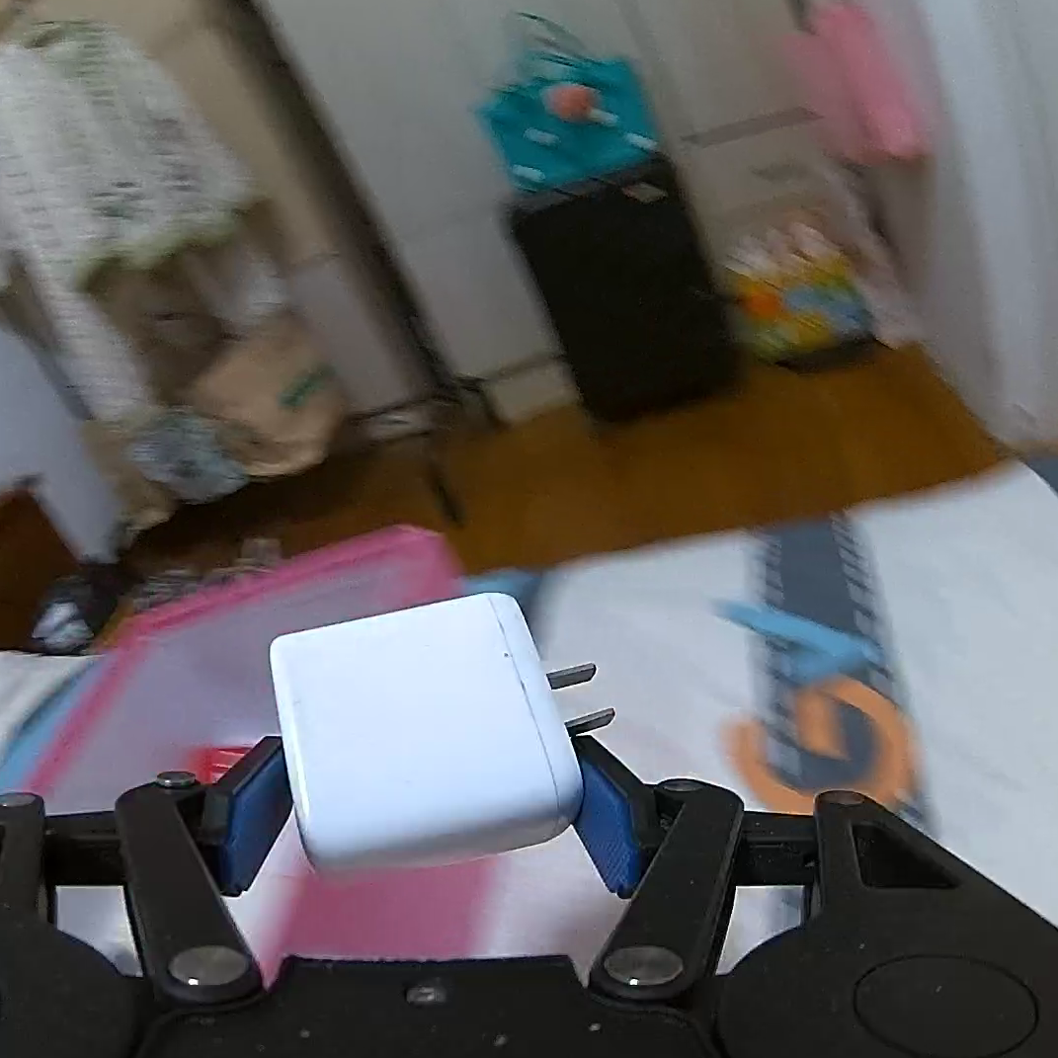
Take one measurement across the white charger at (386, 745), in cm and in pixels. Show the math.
Actual span ~ 4.7 cm
Edge pixels: (287, 767), (558, 708)
Span in the image = sqrt((558 - 287)**2 + (767 - 708)**2) = 277 px
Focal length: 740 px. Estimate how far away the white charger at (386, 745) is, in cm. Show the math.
Distance from the camera = focal length * actual span / span in the image = 740 * 4.7 / 277 = 12.6 cm
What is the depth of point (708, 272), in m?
1.256
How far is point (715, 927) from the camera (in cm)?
6.3
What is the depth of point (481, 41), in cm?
119.5
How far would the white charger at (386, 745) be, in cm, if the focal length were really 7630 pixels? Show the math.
Distance from the camera = focal length * actual span / span in the image = 7630 * 4.7 / 277 = 129.5 cm
